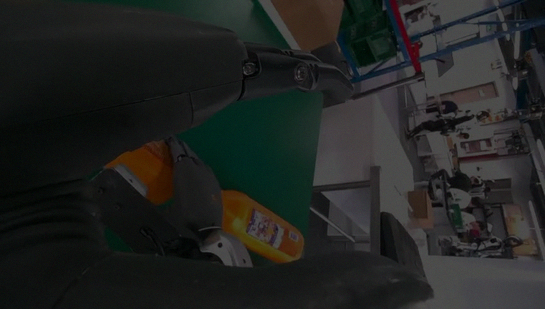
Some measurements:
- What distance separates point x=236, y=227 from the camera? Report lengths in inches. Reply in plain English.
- Looks like 18.4 in.
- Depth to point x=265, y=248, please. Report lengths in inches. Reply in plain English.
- About 20.4 in from the camera.
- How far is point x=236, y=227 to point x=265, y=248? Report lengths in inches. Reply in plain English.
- roughly 3.4 in
